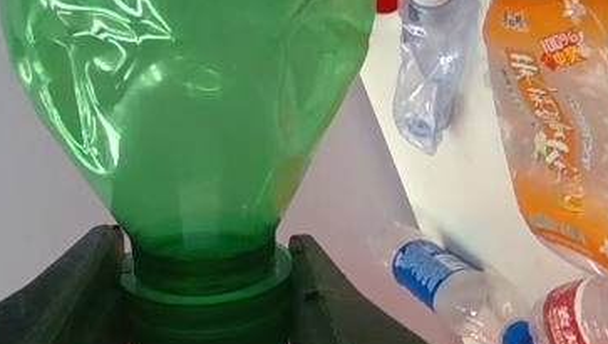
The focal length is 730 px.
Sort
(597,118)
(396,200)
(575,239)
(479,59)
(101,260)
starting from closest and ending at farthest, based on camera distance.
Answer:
(101,260)
(597,118)
(575,239)
(479,59)
(396,200)

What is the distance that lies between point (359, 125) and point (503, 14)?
44.9 cm

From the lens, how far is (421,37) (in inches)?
21.53

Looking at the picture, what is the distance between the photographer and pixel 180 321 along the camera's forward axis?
0.113 metres

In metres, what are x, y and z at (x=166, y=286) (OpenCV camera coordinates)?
(-0.022, 0.018, 0.116)

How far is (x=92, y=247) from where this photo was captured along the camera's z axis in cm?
12.5

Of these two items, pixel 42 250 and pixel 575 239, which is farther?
pixel 42 250

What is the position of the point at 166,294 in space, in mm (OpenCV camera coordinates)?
(-22, 20, 115)

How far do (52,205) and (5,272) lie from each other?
8.3 centimetres

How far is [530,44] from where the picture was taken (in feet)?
1.127

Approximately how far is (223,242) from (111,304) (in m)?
0.021

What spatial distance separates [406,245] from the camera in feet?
2.430

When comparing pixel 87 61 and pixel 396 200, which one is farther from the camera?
pixel 396 200

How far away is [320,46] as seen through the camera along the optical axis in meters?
0.107

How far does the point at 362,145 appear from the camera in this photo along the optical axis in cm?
80.3

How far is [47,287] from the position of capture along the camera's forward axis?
0.342ft

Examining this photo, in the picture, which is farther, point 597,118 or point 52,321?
point 597,118

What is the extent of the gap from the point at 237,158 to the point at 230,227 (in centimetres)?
1.2

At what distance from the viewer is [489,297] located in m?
0.657

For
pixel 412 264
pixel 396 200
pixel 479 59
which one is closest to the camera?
pixel 479 59

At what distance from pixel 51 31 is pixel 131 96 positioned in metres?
0.015

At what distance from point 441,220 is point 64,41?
66.2 cm

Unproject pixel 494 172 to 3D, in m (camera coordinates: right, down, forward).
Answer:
(0.149, 0.000, 0.591)
